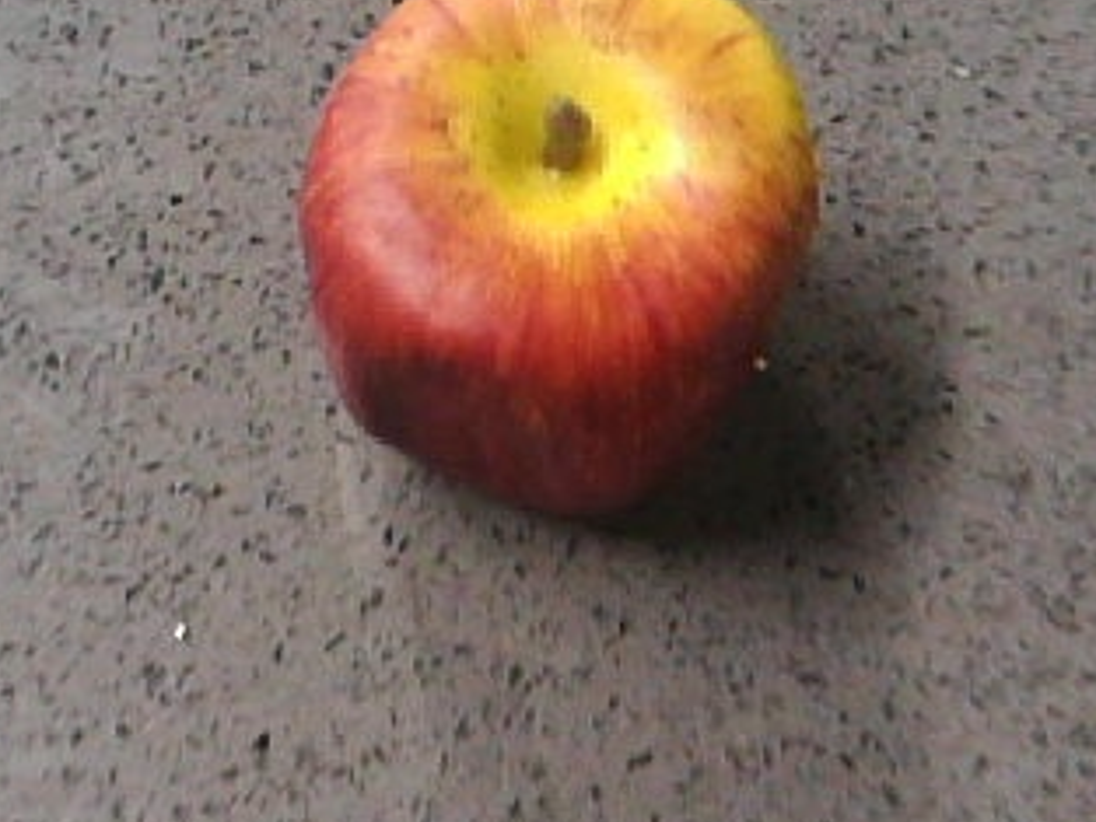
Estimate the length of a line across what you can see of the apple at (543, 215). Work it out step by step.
Physical size ~ 6.3 cm
Opposite edges: (321, 121), (776, 314)
Size in the image = sqrt((776 - 321)**2 + (314 - 121)**2) = 494 px
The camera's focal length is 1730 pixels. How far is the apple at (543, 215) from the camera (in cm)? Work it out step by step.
Distance = focal length * physical size / size in the image = 1730 * 6.3 / 494 = 22.1 cm
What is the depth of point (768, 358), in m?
0.27
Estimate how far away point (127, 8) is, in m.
0.30
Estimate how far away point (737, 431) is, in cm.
26.7
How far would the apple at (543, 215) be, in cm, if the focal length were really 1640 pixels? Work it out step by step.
Distance = focal length * physical size / size in the image = 1640 * 6.3 / 494 = 20.9 cm
